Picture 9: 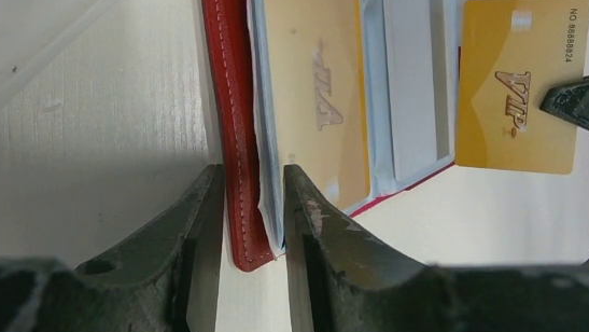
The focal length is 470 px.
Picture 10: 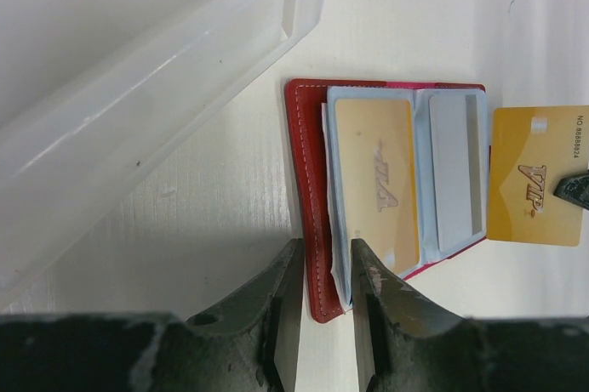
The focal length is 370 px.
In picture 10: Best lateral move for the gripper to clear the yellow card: left.
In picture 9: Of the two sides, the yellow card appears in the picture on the right.
